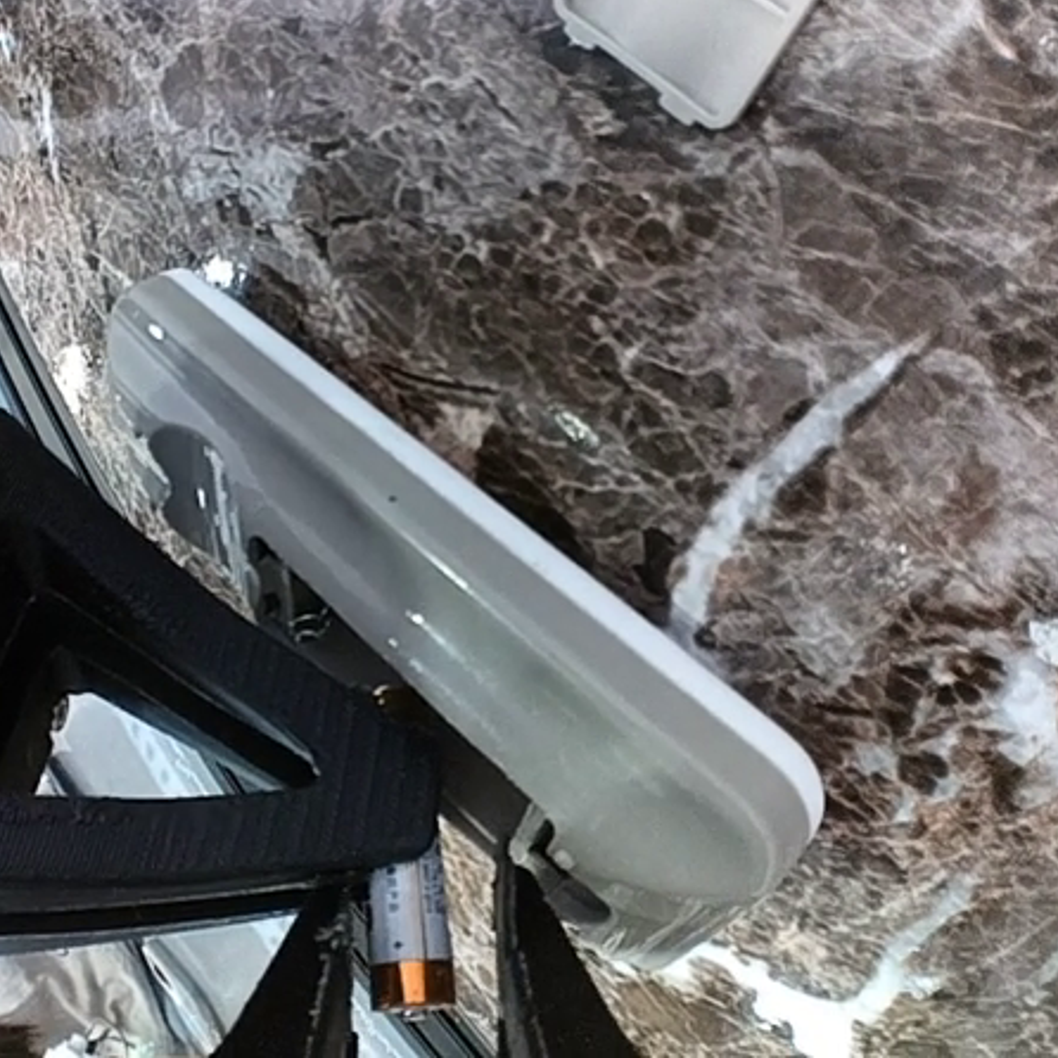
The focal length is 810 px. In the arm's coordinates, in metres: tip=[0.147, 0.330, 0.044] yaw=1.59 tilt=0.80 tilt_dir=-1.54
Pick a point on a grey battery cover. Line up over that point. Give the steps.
Grey battery cover: at (705, 3)
Where the gripper would land: (424, 902)
Offset right in the image ≈ 0.008 m
Offset up in the image ≈ 0.100 m
Image right, in the arm's axes = (cos(yaw), sin(yaw)) = (cos(1.59), sin(1.59)) = (-0.019, 1.000)
Image up, in the arm's axes = (-sin(yaw), cos(yaw)) = (-1.000, -0.019)
Move = offset right × image right + offset up × image up = 0.008 × (-0.019, 1.000) + 0.100 × (-1.000, -0.019) = (-0.100, 0.006) m
Target = tip + move = (0.147, 0.330) + (-0.100, 0.006) = (0.047, 0.336) m
Distance to move = √((-0.100)² + 0.006²) = 0.100 m
Lined up before moving (within 0.02 m)? 0.100 ≥ 0.02, so no
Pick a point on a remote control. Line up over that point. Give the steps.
Remote control: at (468, 608)
Where the gripper would land: (424, 902)
Offset right in the image ≈ -0.006 m (as if seen from straight overhead; perspective puts the point's pixel right of the landing spot)
Offset up in the image ≈ 0.036 m
Image right, in the arm's axes = (cos(yaw), sin(yaw)) = (cos(1.59), sin(1.59)) = (-0.019, 1.000)
Image up, in the arm's axes = (-sin(yaw), cos(yaw)) = (-1.000, -0.019)
Move = offset right × image right + offset up × image up = -0.006 × (-0.019, 1.000) + 0.036 × (-1.000, -0.019) = (-0.036, -0.007) m
Target = tip + move = (0.147, 0.330) + (-0.036, -0.007) = (0.111, 0.323) m
Distance to move = √((-0.036)² + (-0.007)²) = 0.037 m
Lined up before moving (within 0.02 m)? 0.037 ≥ 0.02, so no
